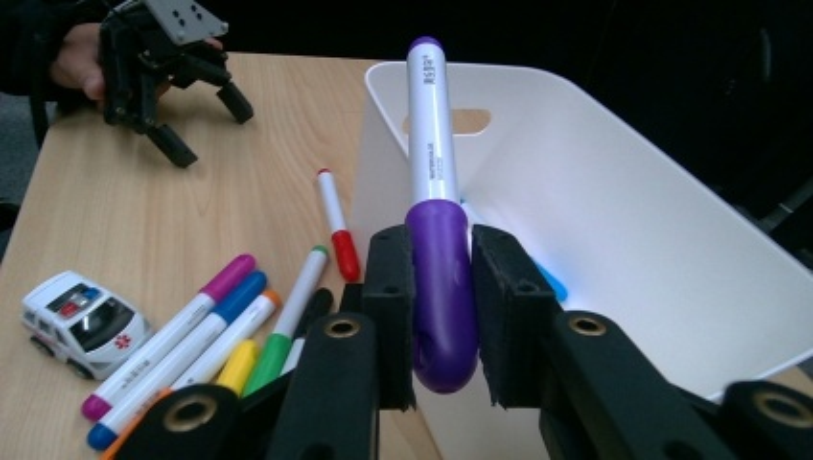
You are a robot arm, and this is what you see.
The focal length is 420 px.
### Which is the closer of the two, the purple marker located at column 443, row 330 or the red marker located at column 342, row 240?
That would be the purple marker.

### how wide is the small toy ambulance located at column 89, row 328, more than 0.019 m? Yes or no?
Yes

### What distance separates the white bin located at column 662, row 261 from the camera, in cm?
28.4 cm from the camera.

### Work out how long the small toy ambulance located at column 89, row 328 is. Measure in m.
That's around 0.063 m.

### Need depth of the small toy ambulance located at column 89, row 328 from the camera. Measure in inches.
9.2 in or so.

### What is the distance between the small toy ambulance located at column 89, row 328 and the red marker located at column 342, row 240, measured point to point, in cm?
Somewhere around 17.3 cm.

